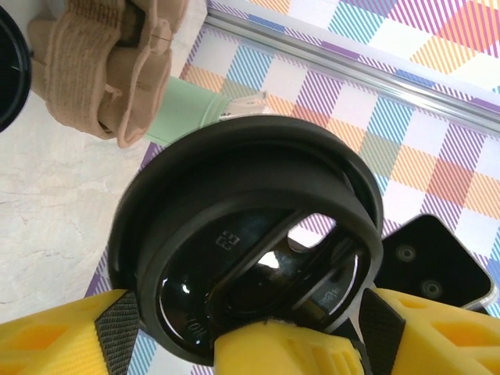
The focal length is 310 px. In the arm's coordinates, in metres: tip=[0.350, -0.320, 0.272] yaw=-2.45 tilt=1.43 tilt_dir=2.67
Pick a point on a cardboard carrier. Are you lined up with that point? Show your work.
Cardboard carrier: pixel (102, 62)
Spot straight below the gripper: (248, 304)
Error right in the picture ≈ 0.085 m (measured in the arm's xy plane; from this camera angle, the point appears left of the landing spot)
Error up in the picture ≈ -0.150 m (measured in the arm's xy plane; from this camera angle, the point appears above the landing spot)
Picture right, in the arm's axes = (cos(yaw), sin(yaw)) = (cos(-2.45), sin(-2.45)) = (-0.770, -0.638)
Picture up, in the arm's axes = (-sin(yaw), cos(yaw)) = (0.638, -0.770)
Move = error right × picture right + error up × picture up = 0.085 × (-0.770, -0.638) + (-0.150) × (0.638, -0.770) = (-0.161, 0.061) m
New position = tip + move = (0.350, -0.320) + (-0.161, 0.061) = (0.189, -0.259) m
Length of the move = √((-0.161)² + 0.061²) = 0.172 m
Lined up (within 0.02 m)? 0.172 ≥ 0.02, so no
